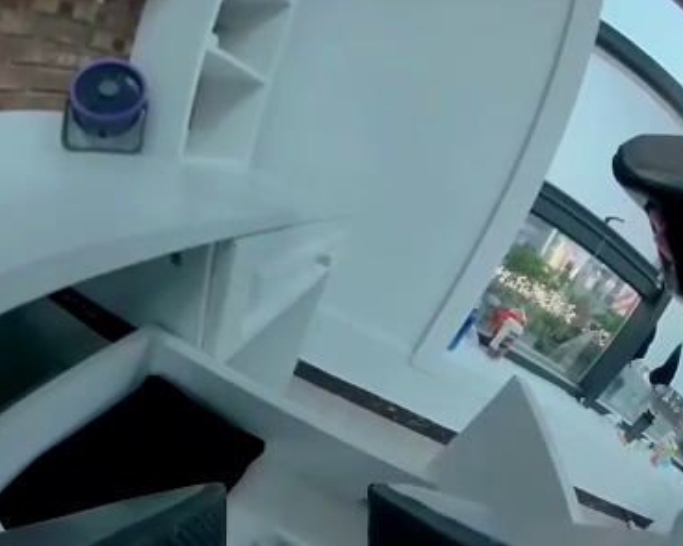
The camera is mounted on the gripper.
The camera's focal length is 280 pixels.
Query: Give the depth of the drawer floor at (x=320, y=500) relative to the camera. In centimeters, please. Round it. Reply in plain English.
Result: Relative to the camera, the drawer floor at (x=320, y=500) sits at a depth of 20 cm.
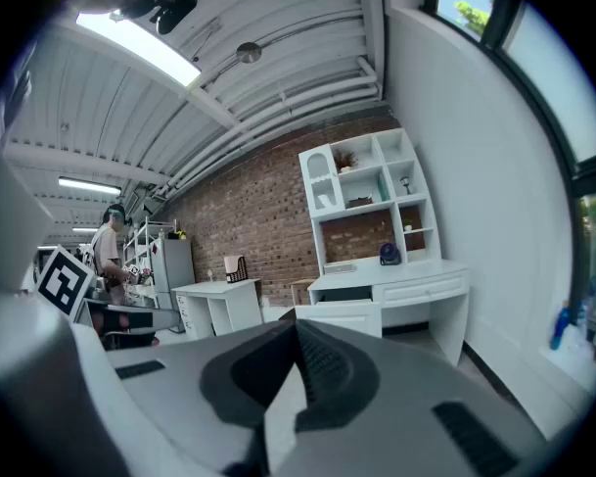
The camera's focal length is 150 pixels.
Query: Give the depth of the drawer at (x=342, y=312) relative to the camera. In centimeters, please. Round it. Reply in plain English.
Result: Relative to the camera, the drawer at (x=342, y=312) sits at a depth of 58 cm.
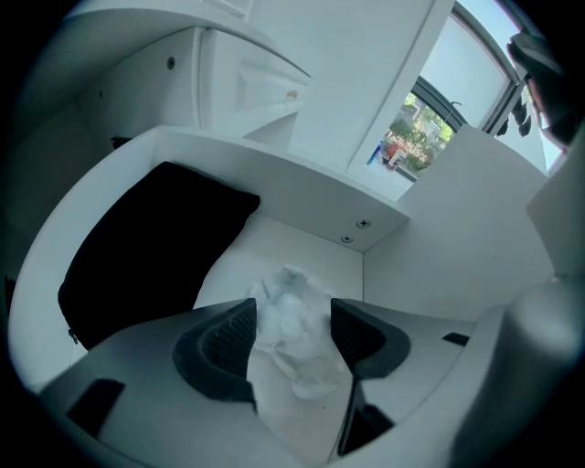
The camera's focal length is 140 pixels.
Query: Give the depth of the surface at (x=260, y=120) relative to the camera. In centimeters, please. Round it. Reply in plain English.
Result: Relative to the camera, the surface at (x=260, y=120) sits at a depth of 22 cm.
